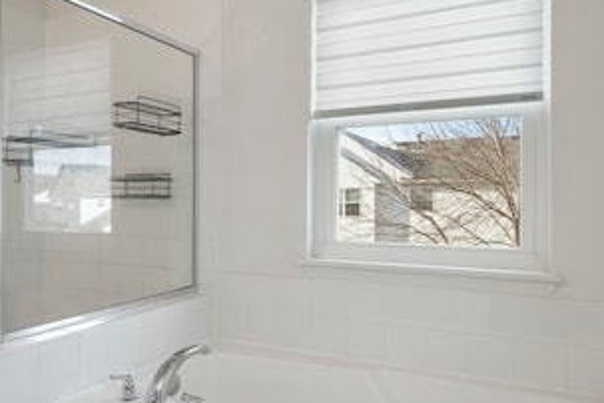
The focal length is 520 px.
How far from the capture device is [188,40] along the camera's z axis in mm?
2468

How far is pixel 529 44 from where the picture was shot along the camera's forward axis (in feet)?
6.42

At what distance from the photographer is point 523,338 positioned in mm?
1922

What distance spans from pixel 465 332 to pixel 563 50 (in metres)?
1.05

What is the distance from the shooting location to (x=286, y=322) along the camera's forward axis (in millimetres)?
2276

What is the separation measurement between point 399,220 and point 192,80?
3.85 feet

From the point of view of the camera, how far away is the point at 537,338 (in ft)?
6.25

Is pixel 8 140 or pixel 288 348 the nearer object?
pixel 8 140

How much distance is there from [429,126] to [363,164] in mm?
306

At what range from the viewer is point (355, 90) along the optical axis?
2203mm

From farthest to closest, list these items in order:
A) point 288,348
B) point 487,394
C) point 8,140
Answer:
point 288,348
point 487,394
point 8,140

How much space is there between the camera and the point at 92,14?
2032mm

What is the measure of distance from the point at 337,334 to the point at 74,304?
105cm

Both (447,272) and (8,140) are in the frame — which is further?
(447,272)

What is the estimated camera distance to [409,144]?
2180 millimetres

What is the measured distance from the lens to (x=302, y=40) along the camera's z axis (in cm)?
225

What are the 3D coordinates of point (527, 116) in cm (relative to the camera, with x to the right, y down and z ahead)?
(81, -31, 199)

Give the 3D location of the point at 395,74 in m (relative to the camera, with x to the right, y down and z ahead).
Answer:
(0.37, -0.51, 2.14)

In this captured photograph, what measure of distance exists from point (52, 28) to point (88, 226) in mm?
844

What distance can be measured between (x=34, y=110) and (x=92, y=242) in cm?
62

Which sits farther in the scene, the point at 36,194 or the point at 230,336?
the point at 230,336

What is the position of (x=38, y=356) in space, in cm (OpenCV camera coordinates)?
(-81, 47, 152)

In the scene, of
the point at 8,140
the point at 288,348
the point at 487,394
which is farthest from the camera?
the point at 288,348
